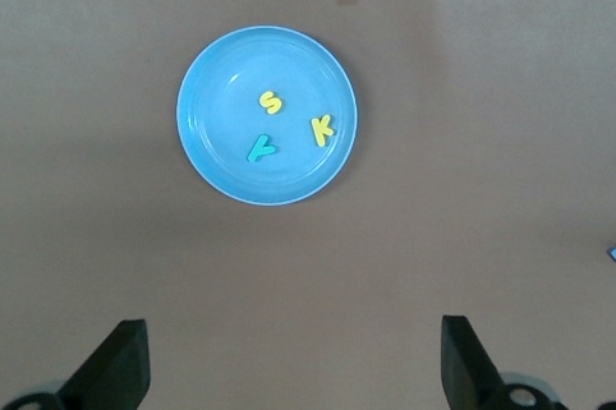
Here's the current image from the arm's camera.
Query: how much do we shift the wrist sideways to center the fingers on the blue plate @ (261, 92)
Measure in centimeters. No need to be exact.
Result: left: 7 centimeters
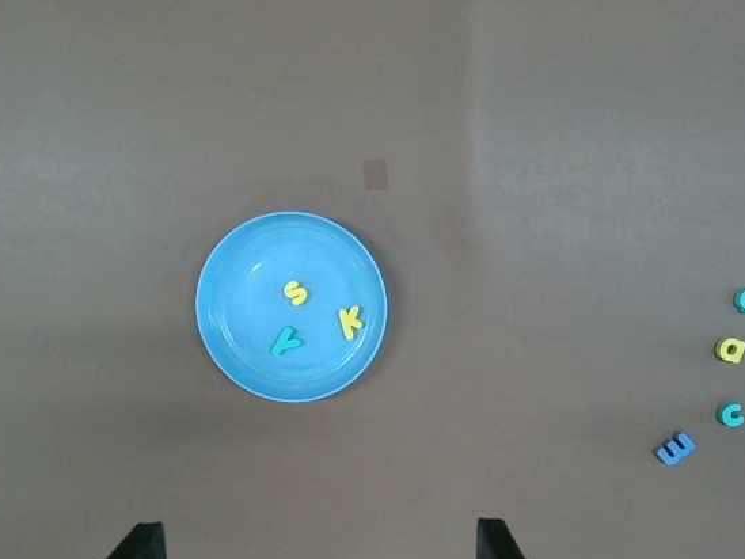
Query: how much do we shift the wrist sideways to center the fingers on the blue plate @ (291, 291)
Measure in centimeters. No need to be exact.
Result: left: 6 centimeters
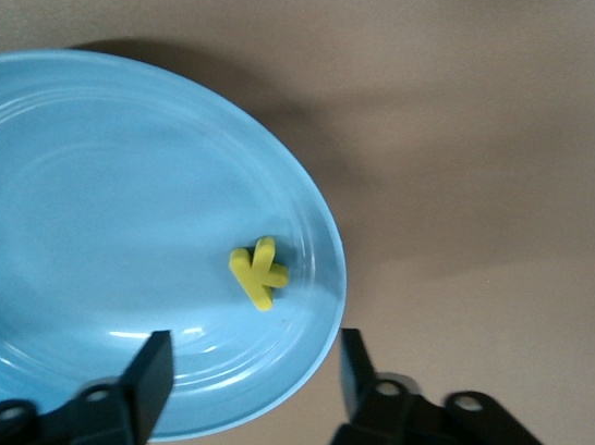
Query: how much do we shift the wrist sideways to center the fingers on the round raised-rim plate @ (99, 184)
Measure in centimeters. No need to be exact.
Result: left: 7 centimeters
